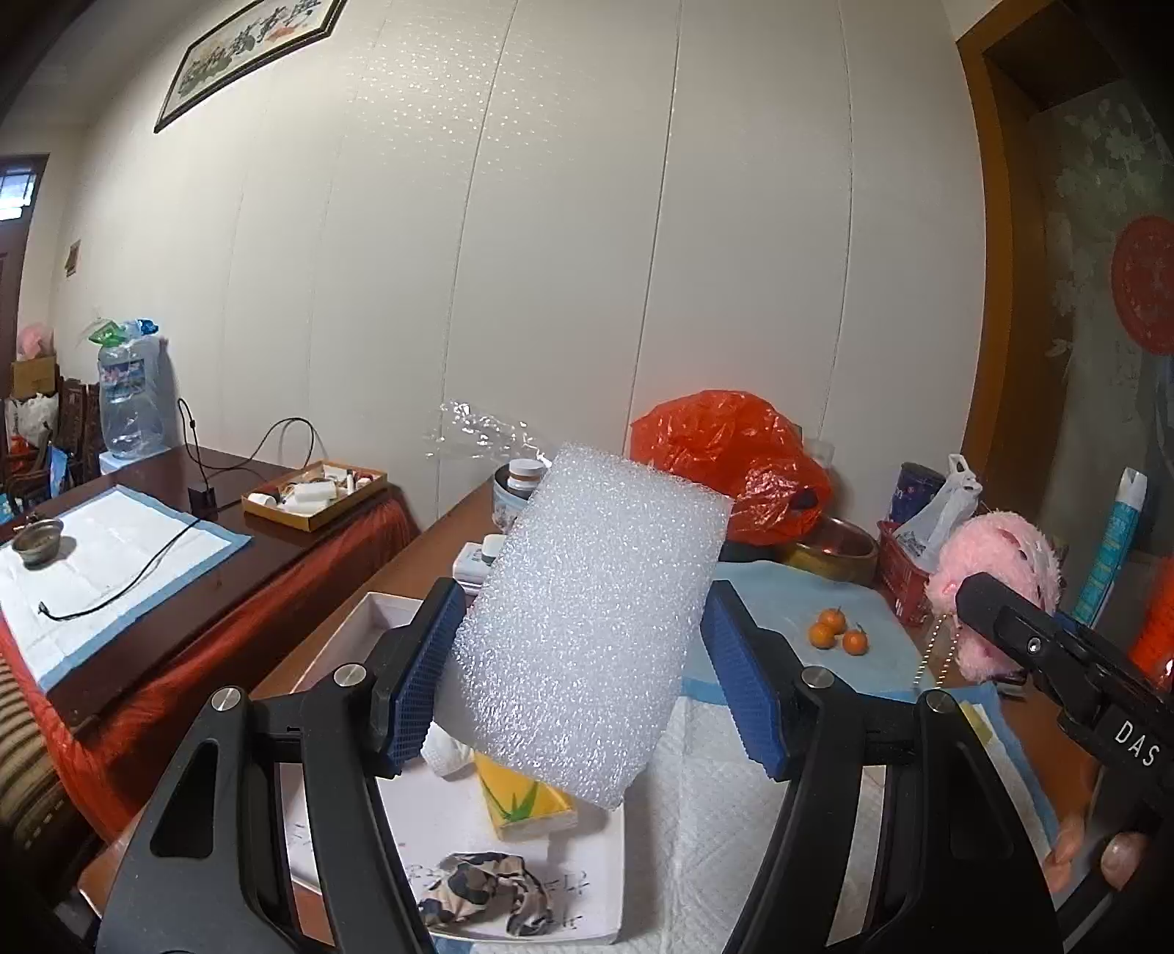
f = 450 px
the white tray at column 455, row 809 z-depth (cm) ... 24.7
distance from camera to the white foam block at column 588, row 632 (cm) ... 9.8
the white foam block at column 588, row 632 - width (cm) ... 5.1
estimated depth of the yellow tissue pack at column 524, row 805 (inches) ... 8.7
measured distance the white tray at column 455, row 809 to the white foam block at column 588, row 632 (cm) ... 26.3
